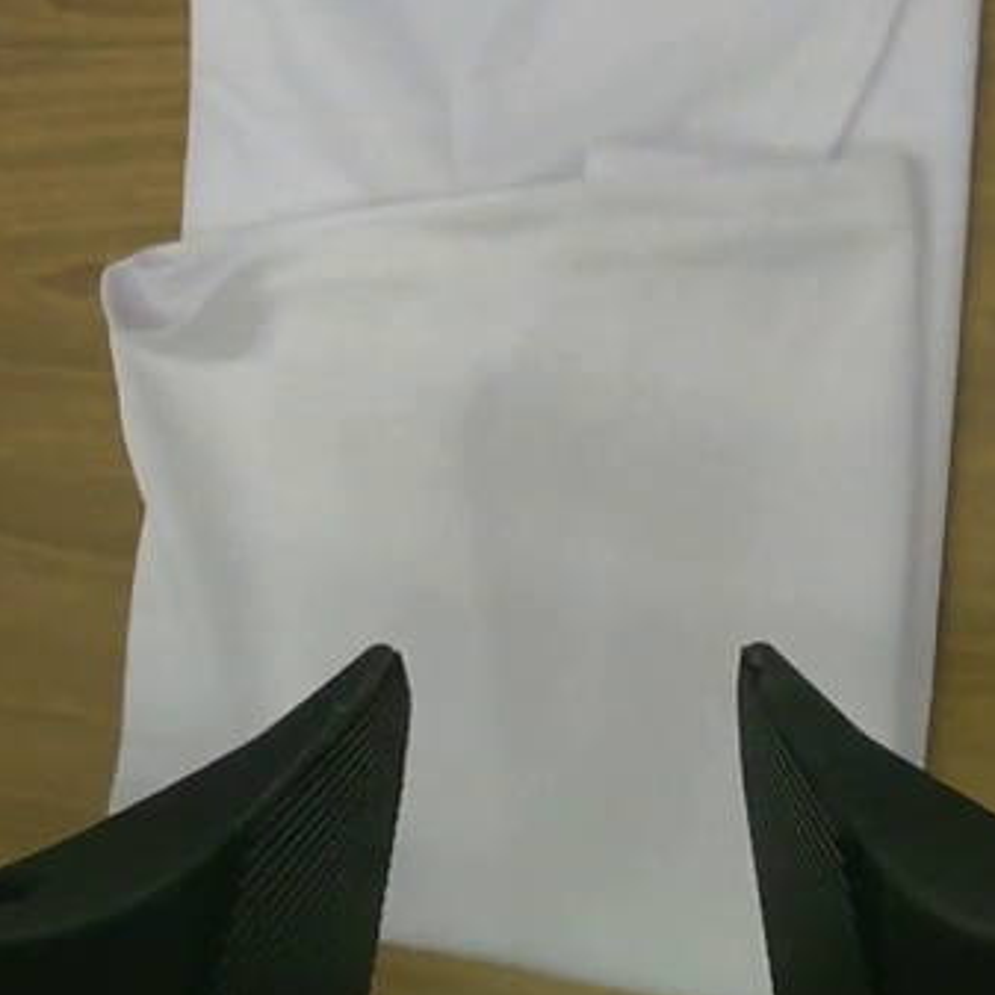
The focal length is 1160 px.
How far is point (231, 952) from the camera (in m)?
0.082
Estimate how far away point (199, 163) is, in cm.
35.5
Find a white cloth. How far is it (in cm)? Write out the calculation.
Position in the image: (562, 441)
Endpoints: (511, 189), (535, 965)
Span in pixels = √((535 − 511)² + (965 − 189)²) = 776 px
Physical span ≈ 21.3 cm
Distance from the camera = focal length × physical span ÷ span in pixels = 1160 × 21.3 ÷ 776 = 31.8 cm
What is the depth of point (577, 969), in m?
0.312
